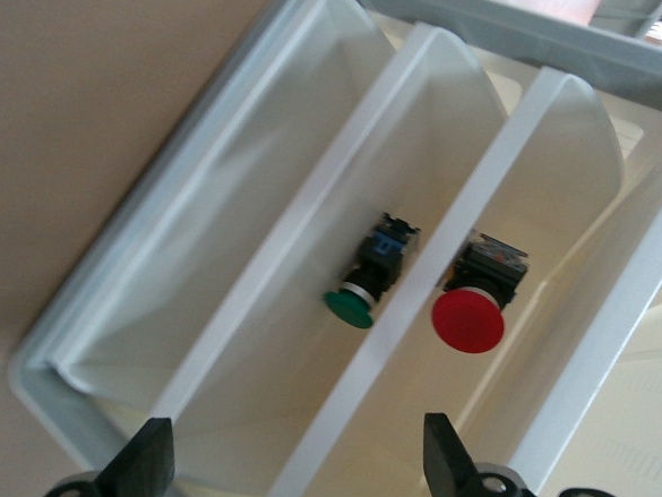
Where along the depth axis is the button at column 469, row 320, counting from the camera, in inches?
9.6 inches
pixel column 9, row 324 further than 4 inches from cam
yes
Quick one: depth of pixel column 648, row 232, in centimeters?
17.2 centimeters
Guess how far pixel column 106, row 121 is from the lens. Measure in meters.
0.204 meters
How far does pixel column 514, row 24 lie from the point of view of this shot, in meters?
0.204 meters
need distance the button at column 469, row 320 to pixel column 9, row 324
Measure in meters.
0.240 meters
